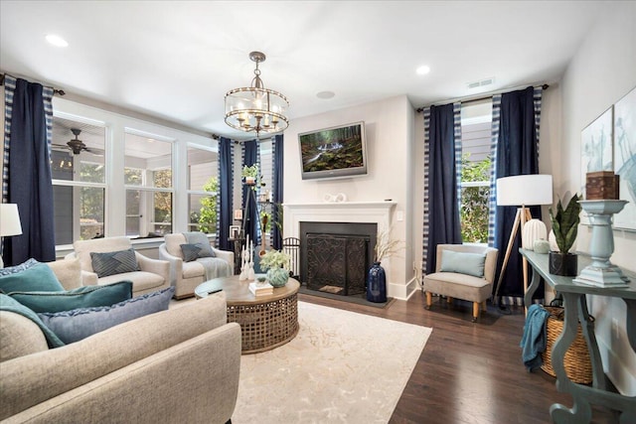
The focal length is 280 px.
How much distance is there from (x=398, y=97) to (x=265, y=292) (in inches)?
123

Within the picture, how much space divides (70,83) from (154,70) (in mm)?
1266

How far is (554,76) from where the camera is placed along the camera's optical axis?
3.36m

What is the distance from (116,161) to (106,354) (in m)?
4.38

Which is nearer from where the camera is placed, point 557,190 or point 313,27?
point 313,27

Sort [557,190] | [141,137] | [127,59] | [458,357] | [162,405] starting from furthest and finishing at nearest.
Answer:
[141,137], [557,190], [127,59], [458,357], [162,405]

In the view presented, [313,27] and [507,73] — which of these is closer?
[313,27]

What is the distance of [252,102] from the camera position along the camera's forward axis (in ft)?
8.84

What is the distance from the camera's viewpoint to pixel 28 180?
3.42 m

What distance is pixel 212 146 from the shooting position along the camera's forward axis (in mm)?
5816

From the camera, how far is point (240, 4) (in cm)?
221

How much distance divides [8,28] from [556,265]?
4703 mm

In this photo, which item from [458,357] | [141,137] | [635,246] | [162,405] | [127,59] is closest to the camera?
[162,405]

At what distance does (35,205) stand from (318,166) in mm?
3661

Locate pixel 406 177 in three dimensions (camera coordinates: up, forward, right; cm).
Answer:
(49, 398, 124)

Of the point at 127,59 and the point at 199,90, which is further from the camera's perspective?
the point at 199,90

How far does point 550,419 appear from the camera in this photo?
5.51ft

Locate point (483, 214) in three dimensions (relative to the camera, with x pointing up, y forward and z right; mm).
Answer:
(-43, 4117, 2390)

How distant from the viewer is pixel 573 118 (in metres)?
2.97

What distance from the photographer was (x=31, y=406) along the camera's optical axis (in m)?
0.73

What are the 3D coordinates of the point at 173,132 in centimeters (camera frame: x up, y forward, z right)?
(142, 508, -258)

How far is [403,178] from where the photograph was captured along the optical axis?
398 cm

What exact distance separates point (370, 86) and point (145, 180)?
3986 millimetres
